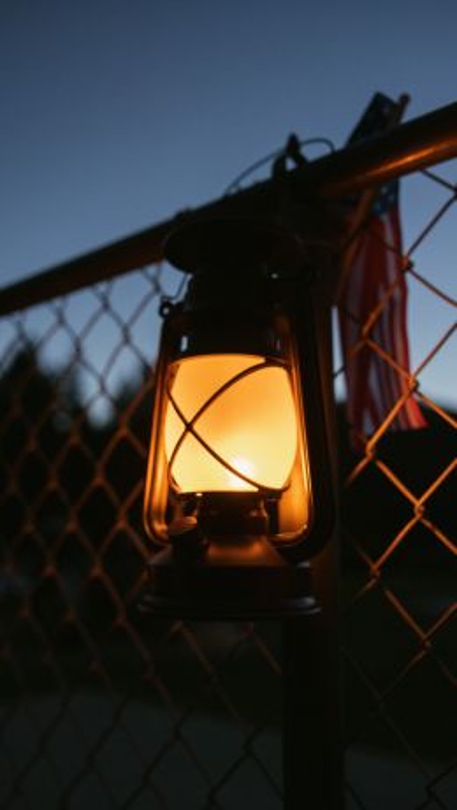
> Looking at this picture, how long is the lantern?
A. 10 inches
B. 6 inches
A. 10 inches
> Please work out how wide the lantern is.
A. 2 inches
B. 3 inches
C. 4 inches
C. 4 inches
> From end to end, how long is the lantern top cap?
A. 3 inches
B. 2 inches
C. 1 inch
A. 3 inches
